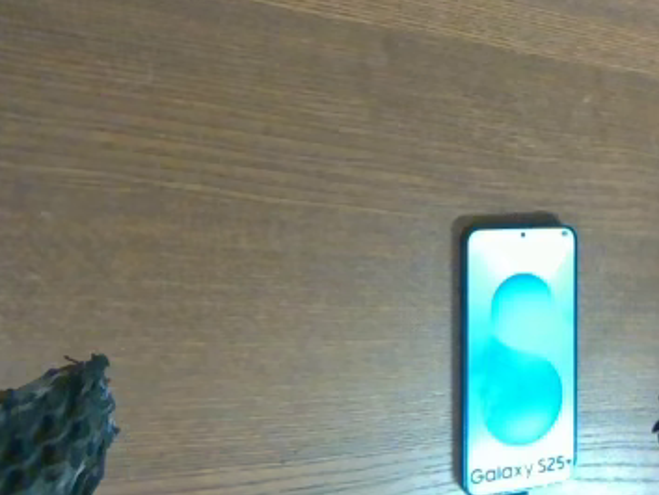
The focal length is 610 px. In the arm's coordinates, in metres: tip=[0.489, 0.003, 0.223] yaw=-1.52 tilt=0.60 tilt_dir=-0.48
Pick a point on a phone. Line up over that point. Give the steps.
Phone: pixel (516, 257)
Where the gripper would land: (249, 277)
Gap right in the image ≈ 0.153 m
Gap up in the image ≈ 0.008 m
Image right, in the arm's axes = (cos(yaw), sin(yaw)) = (cos(-1.52), sin(-1.52)) = (0.051, -0.999)
Image up, in the arm's axes = (-sin(yaw), cos(yaw)) = (0.999, 0.051)
Move = gap right × image right + gap up × image up = 0.153 × (0.051, -0.999) + 0.008 × (0.999, 0.051) = (0.016, -0.152) m
Goal = tip + move = (0.489, 0.003) + (0.016, -0.152) = (0.505, -0.149) m
Distance to move = √(0.016² + (-0.152)²) = 0.153 m
Lined up already (within 0.02 m)? 0.153 ≥ 0.02, so no
